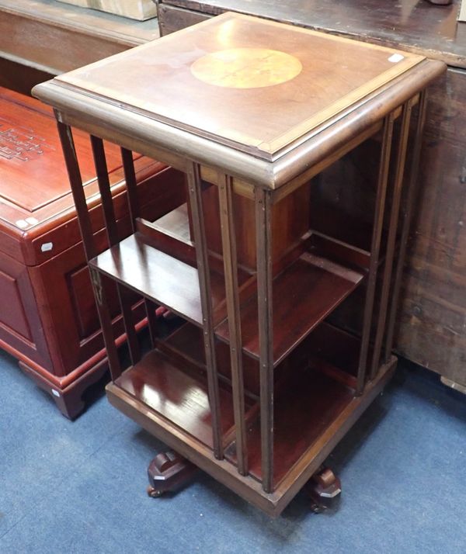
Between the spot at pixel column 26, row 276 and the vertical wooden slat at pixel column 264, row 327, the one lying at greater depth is the spot at pixel column 26, row 276.
